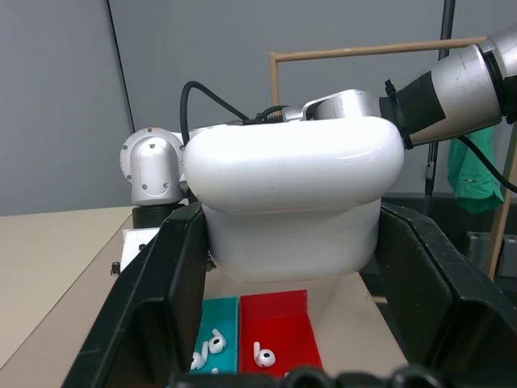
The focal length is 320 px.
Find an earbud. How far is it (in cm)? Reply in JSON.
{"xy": [264, 357], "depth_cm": 28.0}
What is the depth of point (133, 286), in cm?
6.4
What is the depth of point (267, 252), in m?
0.090
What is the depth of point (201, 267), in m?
0.087
